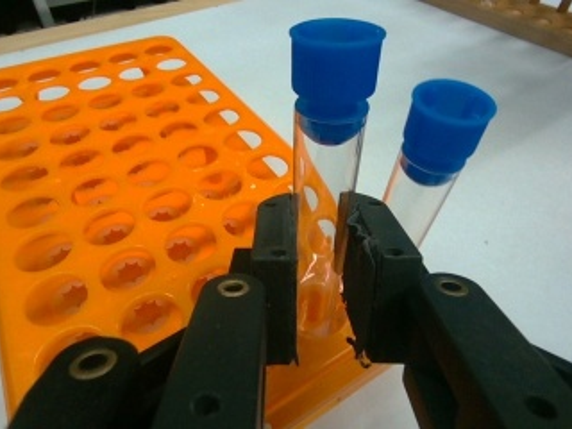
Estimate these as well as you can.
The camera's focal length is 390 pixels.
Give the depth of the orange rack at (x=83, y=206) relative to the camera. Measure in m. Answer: 0.15 m
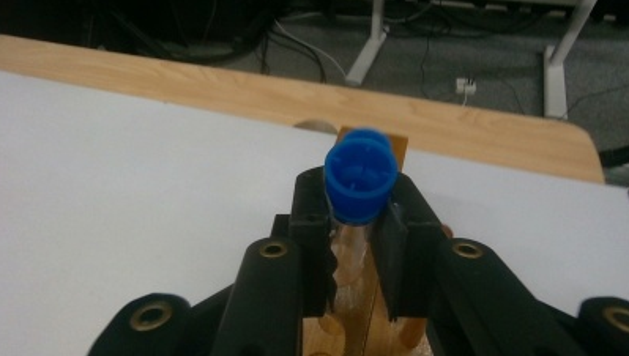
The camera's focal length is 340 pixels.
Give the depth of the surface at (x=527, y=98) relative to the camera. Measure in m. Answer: 1.31 m
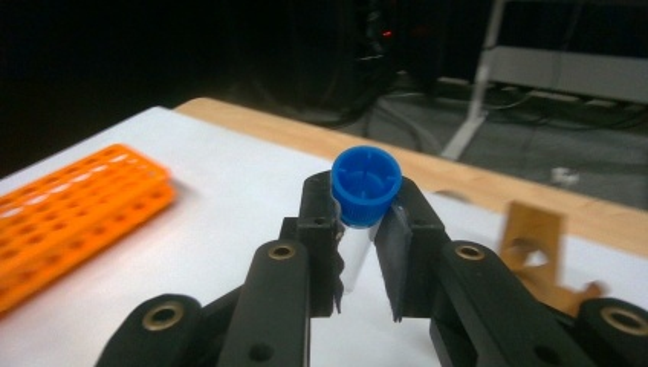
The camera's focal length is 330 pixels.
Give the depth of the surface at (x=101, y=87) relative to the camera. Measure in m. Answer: 1.10 m
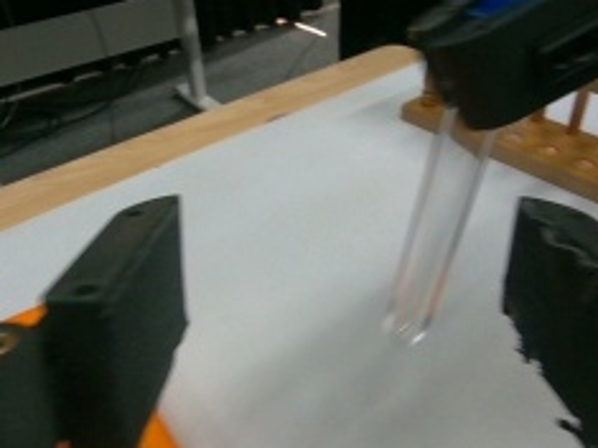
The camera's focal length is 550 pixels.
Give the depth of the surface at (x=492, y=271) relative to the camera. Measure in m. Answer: 0.35 m
